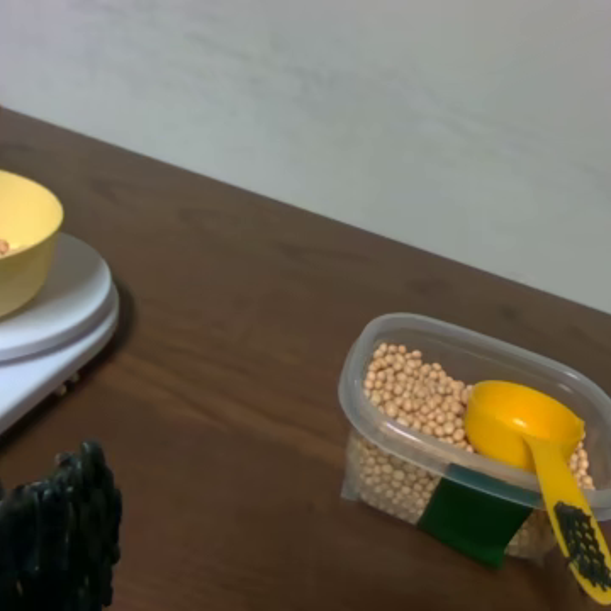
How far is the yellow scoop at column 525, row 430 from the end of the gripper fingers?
roughly 220 millimetres
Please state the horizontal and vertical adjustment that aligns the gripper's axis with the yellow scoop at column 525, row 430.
right by 77 millimetres / down by 115 millimetres
